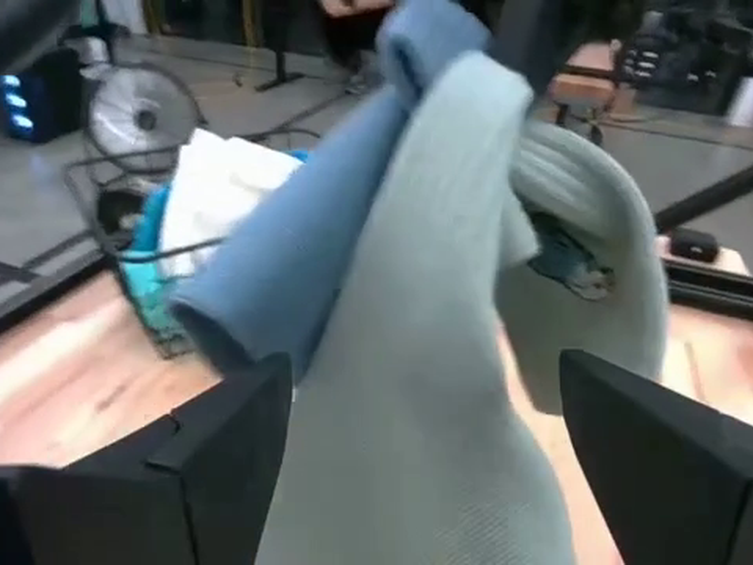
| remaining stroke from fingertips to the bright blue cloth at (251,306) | 0.9 cm |
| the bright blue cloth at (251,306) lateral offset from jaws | 4.0 cm to the left |
